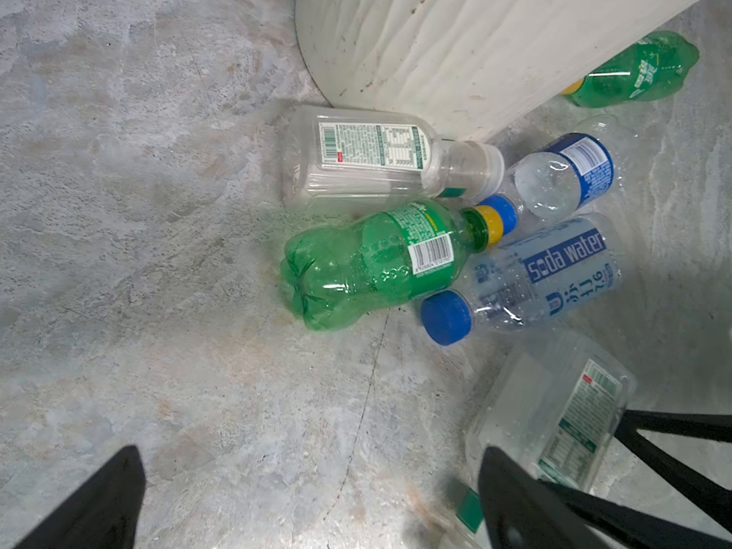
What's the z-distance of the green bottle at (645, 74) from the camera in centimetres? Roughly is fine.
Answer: 35 cm.
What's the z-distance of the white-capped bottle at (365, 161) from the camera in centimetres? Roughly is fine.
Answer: 25 cm.
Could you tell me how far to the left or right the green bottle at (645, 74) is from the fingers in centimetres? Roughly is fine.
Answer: 31 cm right.
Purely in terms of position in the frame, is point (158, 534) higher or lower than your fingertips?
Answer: Lower.
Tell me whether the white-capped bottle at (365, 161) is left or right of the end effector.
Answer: Right.
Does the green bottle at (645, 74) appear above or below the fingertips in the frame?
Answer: Above.
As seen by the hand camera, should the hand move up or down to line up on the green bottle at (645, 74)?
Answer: Up.
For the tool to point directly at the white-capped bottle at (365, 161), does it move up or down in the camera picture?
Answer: Up.
